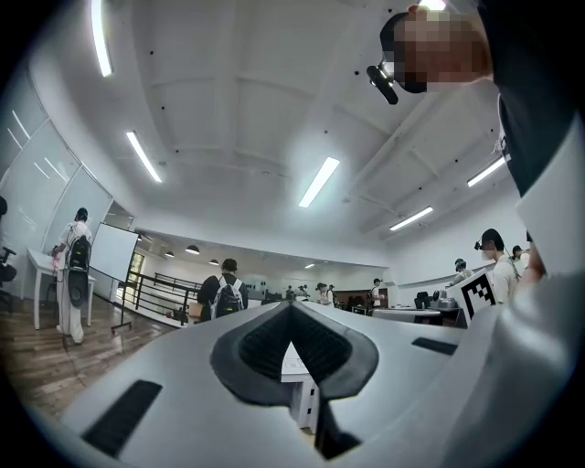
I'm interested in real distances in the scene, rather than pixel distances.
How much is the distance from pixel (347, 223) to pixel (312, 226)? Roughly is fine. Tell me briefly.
Roughly 1.4 m.
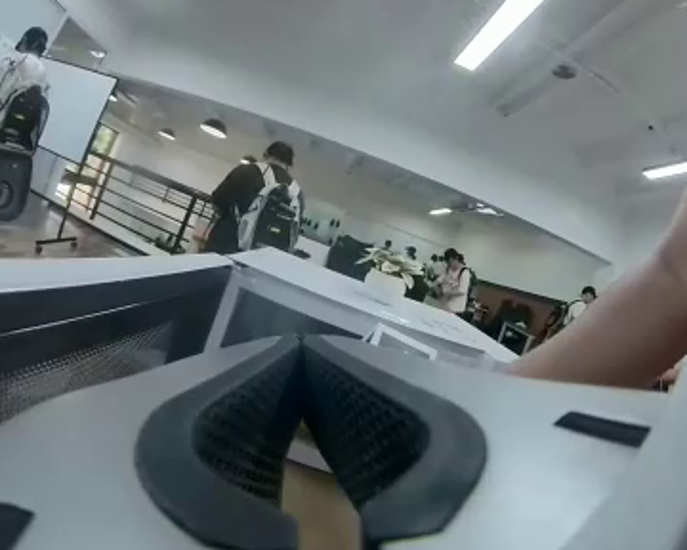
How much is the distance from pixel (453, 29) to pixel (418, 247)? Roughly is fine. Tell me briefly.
Roughly 4.0 m.
